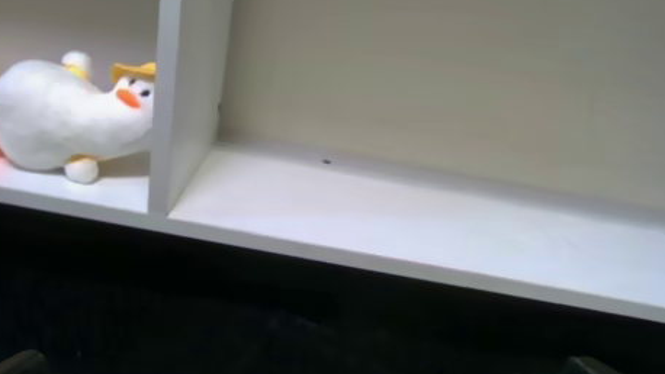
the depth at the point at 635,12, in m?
Roughly 0.473 m.
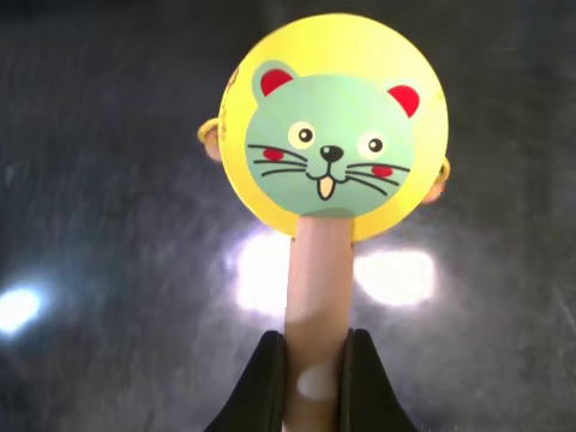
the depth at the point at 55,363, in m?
Roughly 0.311 m.
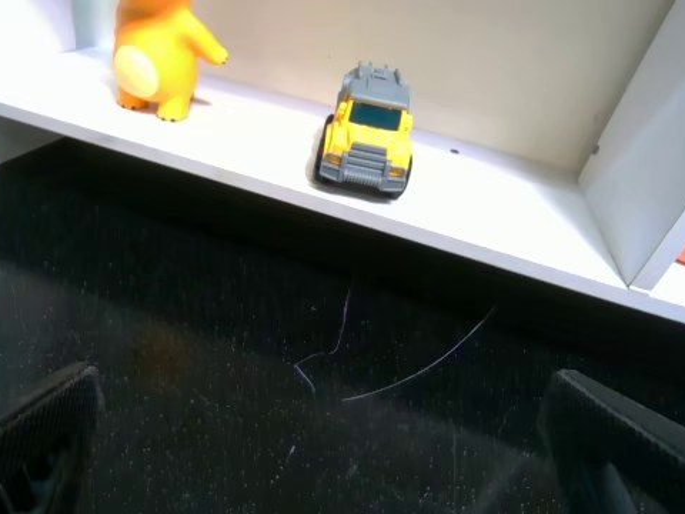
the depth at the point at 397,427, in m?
Roughly 0.282 m.
